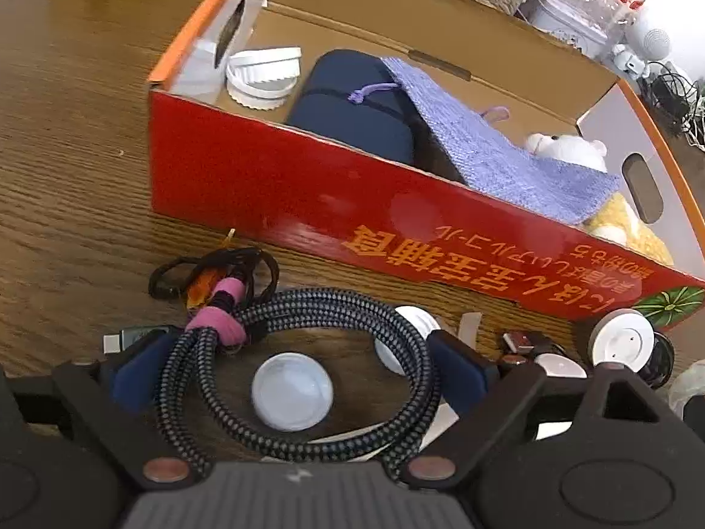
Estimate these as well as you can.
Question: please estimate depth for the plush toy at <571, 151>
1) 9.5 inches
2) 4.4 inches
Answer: 1) 9.5 inches

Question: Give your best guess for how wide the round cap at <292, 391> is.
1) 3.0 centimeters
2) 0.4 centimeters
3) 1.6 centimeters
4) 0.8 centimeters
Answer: 1) 3.0 centimeters

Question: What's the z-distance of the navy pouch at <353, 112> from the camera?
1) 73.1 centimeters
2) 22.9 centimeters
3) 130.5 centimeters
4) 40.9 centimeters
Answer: 2) 22.9 centimeters

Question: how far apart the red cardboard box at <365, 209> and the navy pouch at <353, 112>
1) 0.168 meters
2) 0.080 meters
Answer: 2) 0.080 meters

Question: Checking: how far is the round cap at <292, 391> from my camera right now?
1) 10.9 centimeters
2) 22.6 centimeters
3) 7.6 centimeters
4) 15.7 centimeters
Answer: 4) 15.7 centimeters

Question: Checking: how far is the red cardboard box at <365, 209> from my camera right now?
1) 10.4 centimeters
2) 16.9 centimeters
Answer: 2) 16.9 centimeters

